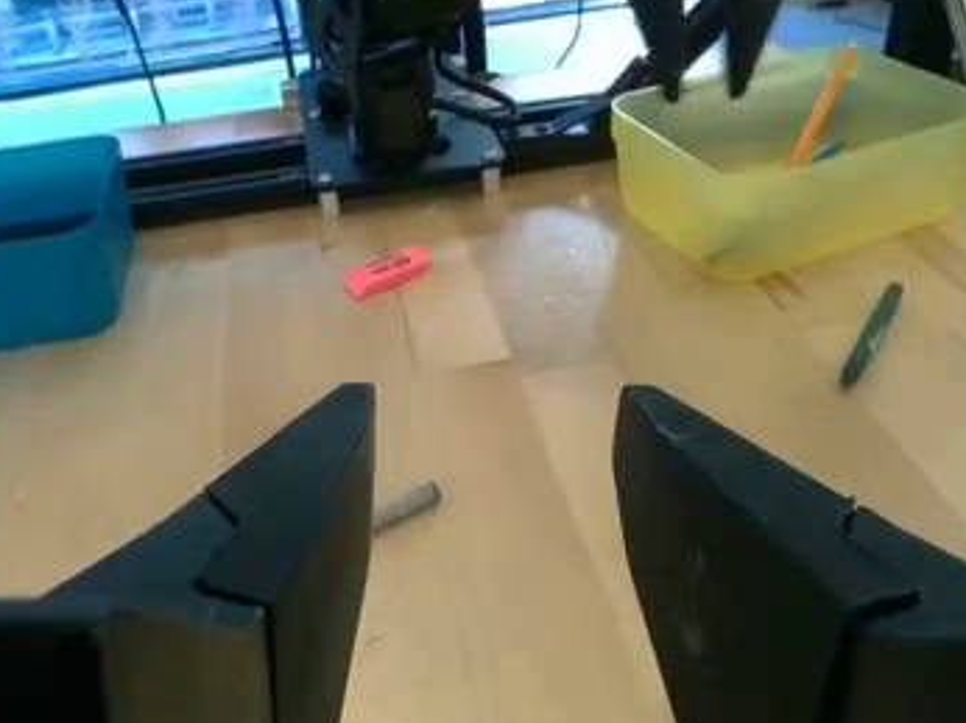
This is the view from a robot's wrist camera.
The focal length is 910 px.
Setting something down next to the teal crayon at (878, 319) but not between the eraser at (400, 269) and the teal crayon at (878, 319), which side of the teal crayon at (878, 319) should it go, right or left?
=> Right
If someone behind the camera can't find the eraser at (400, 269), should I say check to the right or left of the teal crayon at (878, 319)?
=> Left
